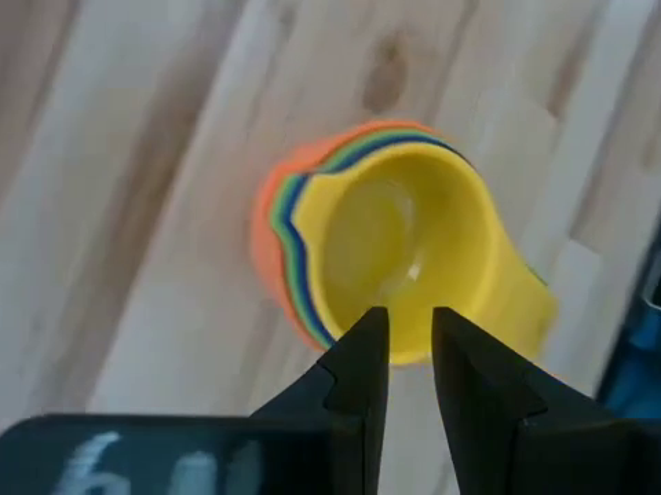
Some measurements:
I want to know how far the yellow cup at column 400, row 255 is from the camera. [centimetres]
Looks like 18.0 centimetres.
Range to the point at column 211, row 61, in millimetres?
About 168 millimetres from the camera.
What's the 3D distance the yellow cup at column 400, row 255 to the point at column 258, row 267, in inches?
Roughly 2.3 inches in a straight line.
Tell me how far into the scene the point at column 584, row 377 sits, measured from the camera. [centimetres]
The camera is 30.3 centimetres from the point at column 584, row 377.
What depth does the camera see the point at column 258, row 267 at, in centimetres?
About 18.9 centimetres from the camera.
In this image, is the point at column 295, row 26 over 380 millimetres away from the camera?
no
